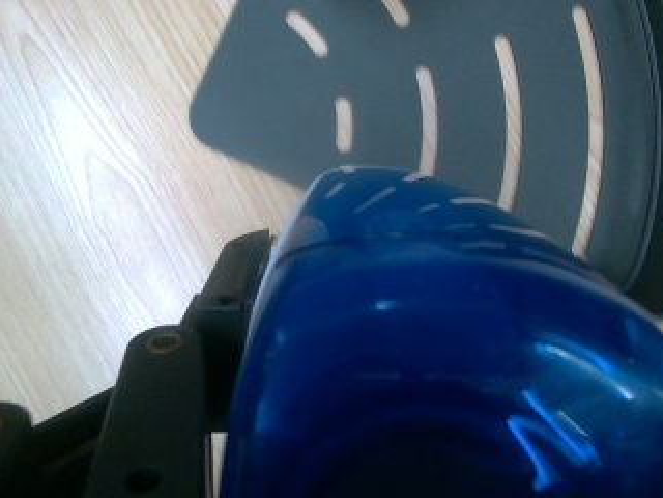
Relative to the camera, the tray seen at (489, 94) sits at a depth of 214 mm.
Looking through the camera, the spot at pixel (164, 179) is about 201 mm away.
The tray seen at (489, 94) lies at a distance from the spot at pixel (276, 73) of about 100 mm.
